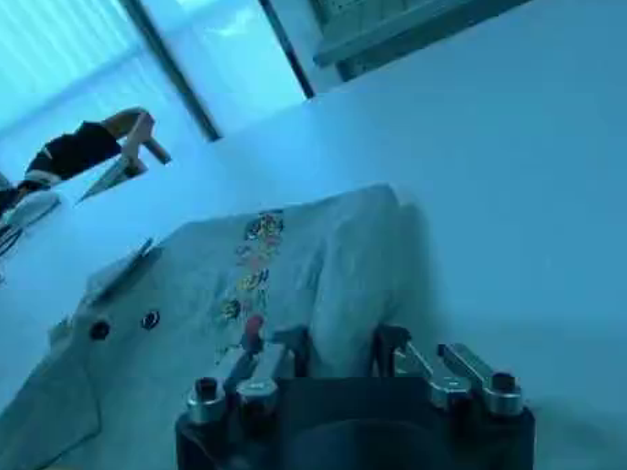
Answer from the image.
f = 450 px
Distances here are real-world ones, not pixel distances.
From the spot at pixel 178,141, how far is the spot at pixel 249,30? 629 millimeters
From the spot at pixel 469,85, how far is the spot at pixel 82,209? 636 millimeters
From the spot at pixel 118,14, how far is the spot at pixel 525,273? 2016 millimeters
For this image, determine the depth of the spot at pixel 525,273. 224 millimeters
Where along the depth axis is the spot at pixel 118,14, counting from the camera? 1810 millimeters
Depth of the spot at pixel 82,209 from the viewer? 762 millimeters
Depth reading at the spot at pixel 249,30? 1747 millimeters
